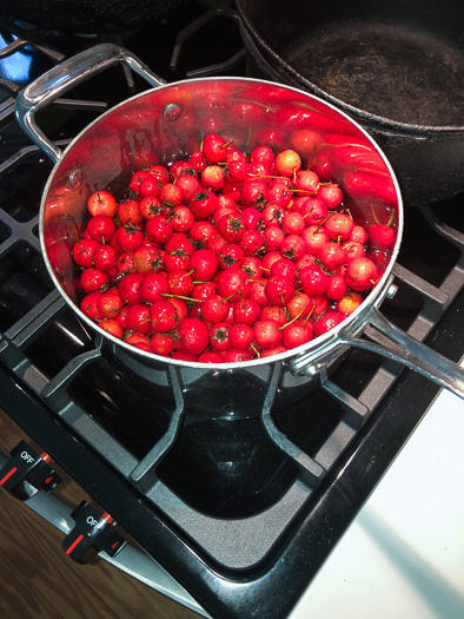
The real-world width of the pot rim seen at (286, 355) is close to 21.3 cm.
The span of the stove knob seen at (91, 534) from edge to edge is 3.8 cm.
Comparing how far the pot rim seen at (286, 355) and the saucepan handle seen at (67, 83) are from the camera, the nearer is the pot rim.
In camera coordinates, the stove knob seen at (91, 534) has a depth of 52.9 cm.
